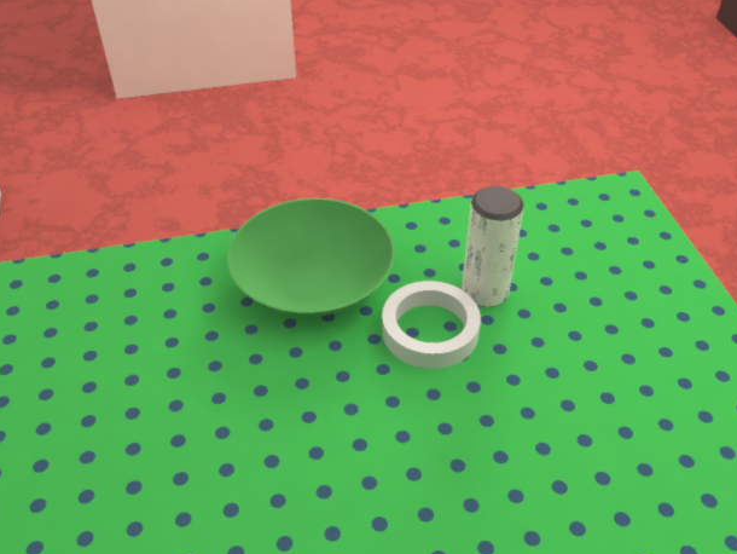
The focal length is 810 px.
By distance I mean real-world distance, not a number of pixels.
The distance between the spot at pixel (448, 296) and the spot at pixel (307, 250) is 0.184 m.
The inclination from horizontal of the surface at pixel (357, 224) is 51°.
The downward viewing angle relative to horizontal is 45°.
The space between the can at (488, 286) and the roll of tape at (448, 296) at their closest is 0.009 m.
